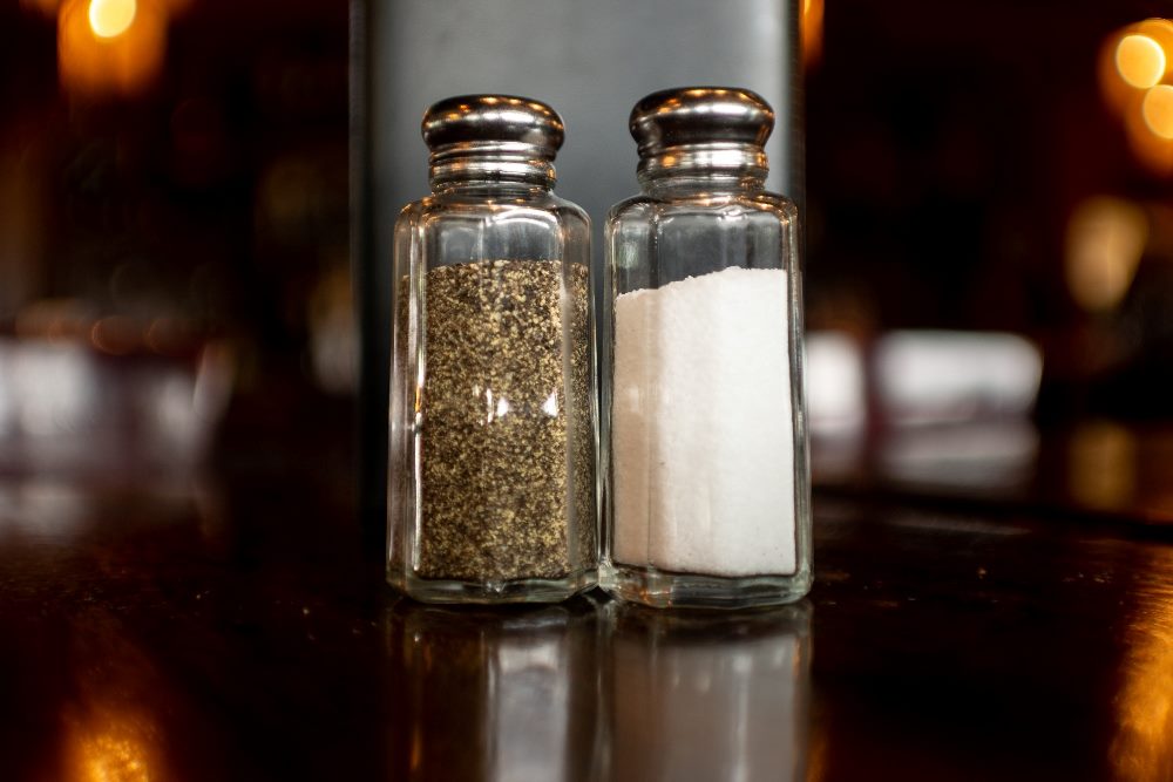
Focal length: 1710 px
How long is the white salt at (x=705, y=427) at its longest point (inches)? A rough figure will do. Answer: 2 inches
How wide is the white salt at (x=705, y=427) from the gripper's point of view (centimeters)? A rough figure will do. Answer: 4 centimeters
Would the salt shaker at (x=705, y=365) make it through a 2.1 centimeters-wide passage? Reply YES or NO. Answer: NO
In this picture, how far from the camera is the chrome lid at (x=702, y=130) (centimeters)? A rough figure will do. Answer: 34 centimeters
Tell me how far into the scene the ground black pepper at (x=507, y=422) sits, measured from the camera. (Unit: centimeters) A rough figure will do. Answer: 34 centimeters
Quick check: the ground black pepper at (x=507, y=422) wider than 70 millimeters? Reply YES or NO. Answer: NO
